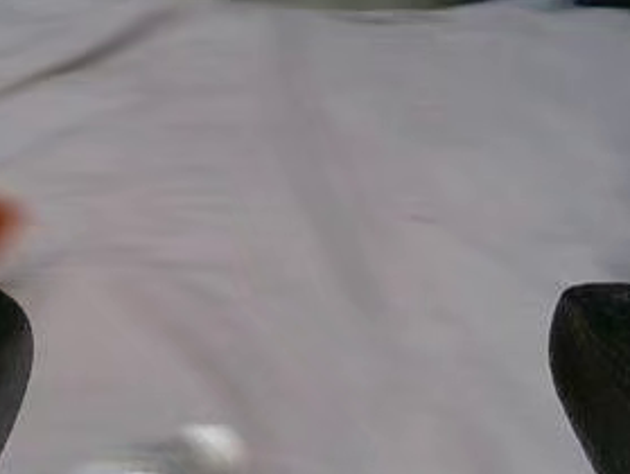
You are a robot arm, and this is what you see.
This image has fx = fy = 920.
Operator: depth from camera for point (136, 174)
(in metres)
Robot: It's roughly 0.781 metres from the lens.
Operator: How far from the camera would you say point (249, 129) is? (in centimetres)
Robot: Maybe 83.9 centimetres.
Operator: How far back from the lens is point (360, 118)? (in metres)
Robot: The camera is 0.860 metres from point (360, 118).
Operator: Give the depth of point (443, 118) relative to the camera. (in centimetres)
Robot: Maybe 86.2 centimetres.
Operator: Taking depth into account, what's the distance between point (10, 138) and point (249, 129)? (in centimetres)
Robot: Looks like 21.8 centimetres.
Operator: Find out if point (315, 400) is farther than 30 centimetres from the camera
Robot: Yes.
